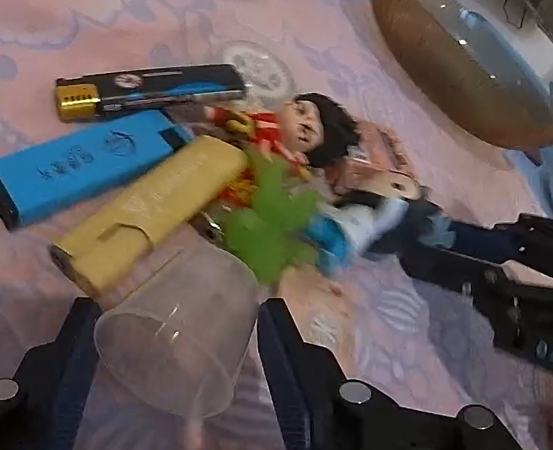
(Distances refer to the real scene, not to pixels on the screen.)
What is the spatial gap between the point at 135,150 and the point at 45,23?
0.283 feet

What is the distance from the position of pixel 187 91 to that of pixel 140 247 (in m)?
0.075

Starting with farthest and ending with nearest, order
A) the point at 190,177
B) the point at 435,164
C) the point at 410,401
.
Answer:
the point at 435,164 → the point at 410,401 → the point at 190,177

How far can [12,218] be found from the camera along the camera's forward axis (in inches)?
4.50

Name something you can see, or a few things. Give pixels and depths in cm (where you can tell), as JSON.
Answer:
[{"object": "blurred green toy", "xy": [266, 232], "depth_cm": 15.6}, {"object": "yellow lighter", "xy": [147, 215], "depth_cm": 13.3}, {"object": "doll", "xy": [314, 138], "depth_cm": 18.0}, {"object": "clear cup", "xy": [175, 341]}, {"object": "blue lighter", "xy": [84, 169], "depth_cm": 13.2}, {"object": "black lighter", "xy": [154, 89], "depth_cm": 16.3}]

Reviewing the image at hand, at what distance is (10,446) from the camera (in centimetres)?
5.8

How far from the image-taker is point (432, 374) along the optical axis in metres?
0.190

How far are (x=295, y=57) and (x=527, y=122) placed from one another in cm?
20.4

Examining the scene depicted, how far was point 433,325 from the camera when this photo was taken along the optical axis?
20.9 centimetres

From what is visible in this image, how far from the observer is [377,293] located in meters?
0.197

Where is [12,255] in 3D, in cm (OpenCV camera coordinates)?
(-8.0, 1.0, 11.4)

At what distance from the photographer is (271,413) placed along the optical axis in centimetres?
13.6

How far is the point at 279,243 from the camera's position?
0.519 feet

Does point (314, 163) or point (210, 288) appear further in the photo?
point (314, 163)

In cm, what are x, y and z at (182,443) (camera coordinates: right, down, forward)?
(-2.5, 6.6, 11.5)

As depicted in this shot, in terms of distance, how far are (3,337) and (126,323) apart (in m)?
0.039

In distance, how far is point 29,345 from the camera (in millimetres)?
104

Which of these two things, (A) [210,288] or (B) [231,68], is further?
(B) [231,68]
